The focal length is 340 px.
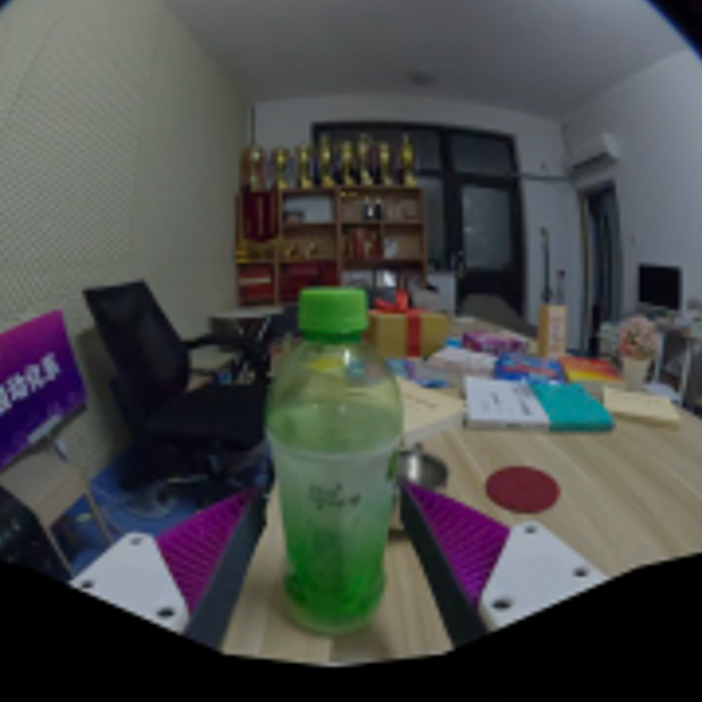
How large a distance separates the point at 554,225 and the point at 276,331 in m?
3.239

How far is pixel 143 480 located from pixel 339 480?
5.172 feet

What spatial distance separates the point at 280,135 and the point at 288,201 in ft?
2.714

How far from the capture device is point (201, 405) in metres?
1.282

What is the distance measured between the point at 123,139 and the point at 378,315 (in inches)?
62.88

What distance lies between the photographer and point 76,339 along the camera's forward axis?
110.4 cm

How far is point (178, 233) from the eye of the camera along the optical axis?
193.3 cm

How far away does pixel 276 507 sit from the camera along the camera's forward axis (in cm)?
30.8

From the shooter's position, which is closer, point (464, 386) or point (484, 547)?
point (484, 547)

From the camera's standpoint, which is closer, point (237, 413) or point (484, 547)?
point (484, 547)

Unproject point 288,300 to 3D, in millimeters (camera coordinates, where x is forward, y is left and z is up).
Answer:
(3165, 587, 481)

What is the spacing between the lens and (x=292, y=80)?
250.5 centimetres

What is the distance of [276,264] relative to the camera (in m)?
3.065

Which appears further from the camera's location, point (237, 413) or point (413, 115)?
point (413, 115)

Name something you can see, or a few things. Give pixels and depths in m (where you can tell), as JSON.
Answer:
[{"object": "purple sign", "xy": [21, 386]}, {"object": "small grey cup", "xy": [425, 468], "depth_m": 0.284}, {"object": "clear plastic bottle", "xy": [335, 468]}, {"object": "round red coaster", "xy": [523, 492], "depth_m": 0.311}, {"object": "black office chair", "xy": [162, 343], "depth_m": 1.324}, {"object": "wooden table", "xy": [641, 507]}]

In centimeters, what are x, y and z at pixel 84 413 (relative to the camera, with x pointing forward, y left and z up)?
(114.4, 116.7, -27.4)

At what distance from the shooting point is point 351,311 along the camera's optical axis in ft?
0.455

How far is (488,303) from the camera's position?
290.7 centimetres
